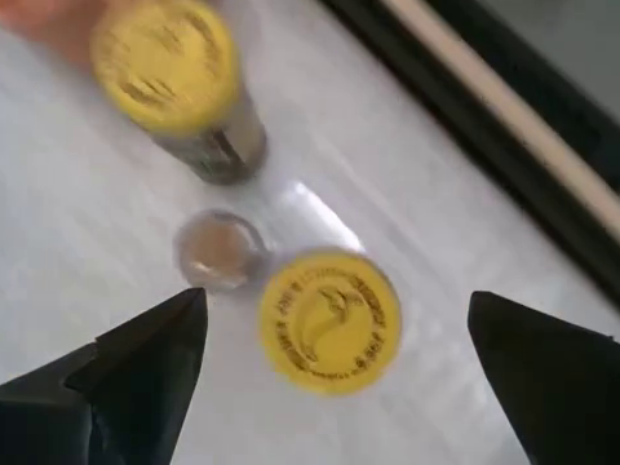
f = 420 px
> Measure the spot at pixel [100, 226] to the spot at pixel [154, 284], straight line. (in inches)
1.9 in
> Measure the spot at pixel [348, 225] to the spot at pixel [503, 212], straight line. (in inches)
3.6 in
> Measure the spot at pixel [289, 39] to the spot at pixel [404, 100], straight line. (in inches)
3.1 in
> Tell me the distance from the camera to the spot at pixel [154, 284]. (in inches)
9.6 in
> At what distance from the camera does the spot at pixel [404, 100] appear in inches?
9.9 in
